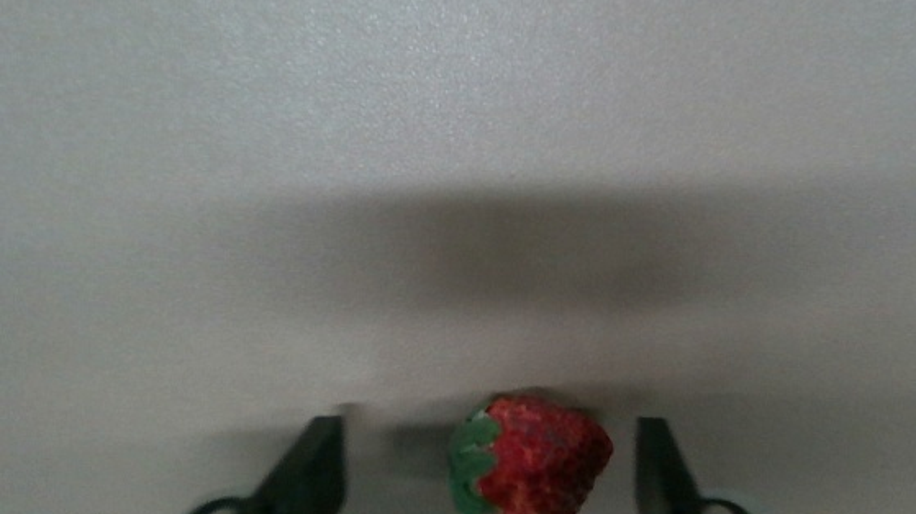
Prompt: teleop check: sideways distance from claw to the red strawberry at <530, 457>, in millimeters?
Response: 11 millimeters right.

